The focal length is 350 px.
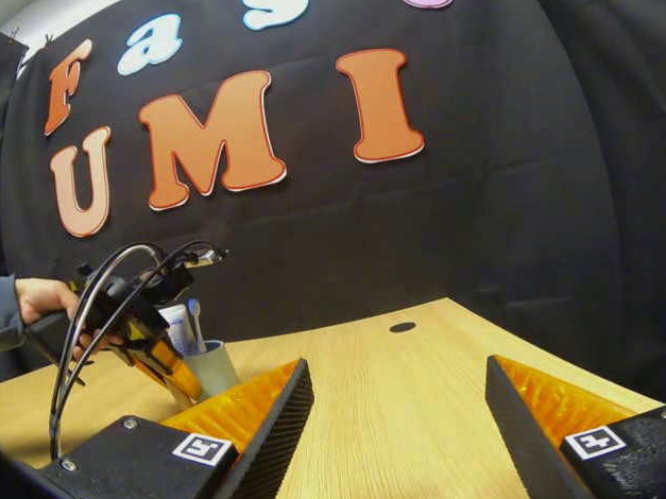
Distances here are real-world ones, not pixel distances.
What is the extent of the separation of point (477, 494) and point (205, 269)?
2.280 ft

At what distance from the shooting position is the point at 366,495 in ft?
0.694

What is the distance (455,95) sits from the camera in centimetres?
67.3

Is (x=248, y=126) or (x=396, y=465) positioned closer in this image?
(x=396, y=465)

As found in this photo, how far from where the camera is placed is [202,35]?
682 millimetres

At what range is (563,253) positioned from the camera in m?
0.677

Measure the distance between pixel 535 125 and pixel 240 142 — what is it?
657 millimetres

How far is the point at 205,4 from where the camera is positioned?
0.671 metres

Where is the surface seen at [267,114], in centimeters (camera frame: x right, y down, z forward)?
(-14.9, -32.7, 69.5)

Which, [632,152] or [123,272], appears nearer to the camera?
[632,152]

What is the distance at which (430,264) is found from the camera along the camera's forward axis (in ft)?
2.391

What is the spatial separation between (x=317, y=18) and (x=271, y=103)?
27.4cm

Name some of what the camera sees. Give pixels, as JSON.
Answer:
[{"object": "cup", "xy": [218, 366]}]

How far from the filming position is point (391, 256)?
28.65 inches

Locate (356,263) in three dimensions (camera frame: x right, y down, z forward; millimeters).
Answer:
(49, 33, 731)

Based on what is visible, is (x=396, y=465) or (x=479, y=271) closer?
(x=396, y=465)

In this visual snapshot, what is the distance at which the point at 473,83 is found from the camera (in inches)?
26.19

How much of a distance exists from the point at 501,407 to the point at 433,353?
396mm
